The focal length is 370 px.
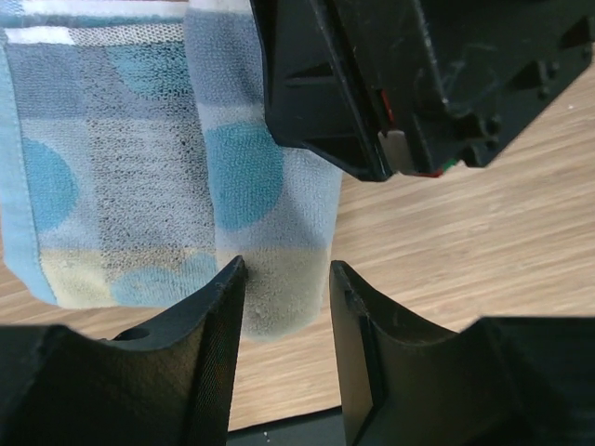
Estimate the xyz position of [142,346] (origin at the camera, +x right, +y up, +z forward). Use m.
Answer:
(-0.028, -0.022, 0.066)

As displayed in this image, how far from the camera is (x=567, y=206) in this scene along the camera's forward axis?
18.8 centimetres

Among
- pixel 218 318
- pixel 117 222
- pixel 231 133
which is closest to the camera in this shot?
pixel 218 318

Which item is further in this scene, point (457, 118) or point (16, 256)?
point (16, 256)

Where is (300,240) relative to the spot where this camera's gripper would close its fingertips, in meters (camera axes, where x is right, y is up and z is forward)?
(0.004, 0.011, 0.015)

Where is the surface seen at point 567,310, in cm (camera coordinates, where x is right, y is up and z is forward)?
(15.6, -5.0, 20.9)

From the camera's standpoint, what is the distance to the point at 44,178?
0.547 ft

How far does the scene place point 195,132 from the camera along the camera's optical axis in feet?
0.53

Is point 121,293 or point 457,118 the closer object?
point 457,118

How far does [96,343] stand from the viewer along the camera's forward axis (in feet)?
0.13

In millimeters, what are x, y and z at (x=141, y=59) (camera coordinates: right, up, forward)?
(-66, 70, 152)

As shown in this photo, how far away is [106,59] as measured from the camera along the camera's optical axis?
0.502 feet

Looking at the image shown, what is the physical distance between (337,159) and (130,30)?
0.11 meters

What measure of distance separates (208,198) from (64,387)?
13.9 cm

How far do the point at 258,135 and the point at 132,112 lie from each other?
2.31 inches

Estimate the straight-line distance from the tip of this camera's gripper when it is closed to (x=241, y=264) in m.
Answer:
0.02

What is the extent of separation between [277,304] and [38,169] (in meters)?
0.13

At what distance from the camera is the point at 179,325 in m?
0.08

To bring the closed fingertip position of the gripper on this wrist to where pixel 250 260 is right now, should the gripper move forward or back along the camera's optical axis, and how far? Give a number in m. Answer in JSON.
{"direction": "forward", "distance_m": 0.019}

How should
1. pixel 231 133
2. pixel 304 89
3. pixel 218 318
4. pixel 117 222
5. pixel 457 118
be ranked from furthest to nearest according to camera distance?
pixel 117 222 > pixel 231 133 > pixel 304 89 > pixel 218 318 > pixel 457 118

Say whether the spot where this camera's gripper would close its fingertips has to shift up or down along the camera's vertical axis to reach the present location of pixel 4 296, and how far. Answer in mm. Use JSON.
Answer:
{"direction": "down", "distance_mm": 24}

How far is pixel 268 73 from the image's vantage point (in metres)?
0.12

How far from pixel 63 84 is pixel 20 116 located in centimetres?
2.6

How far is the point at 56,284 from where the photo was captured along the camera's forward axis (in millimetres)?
179

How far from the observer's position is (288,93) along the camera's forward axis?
11.9 cm

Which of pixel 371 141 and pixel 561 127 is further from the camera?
pixel 561 127
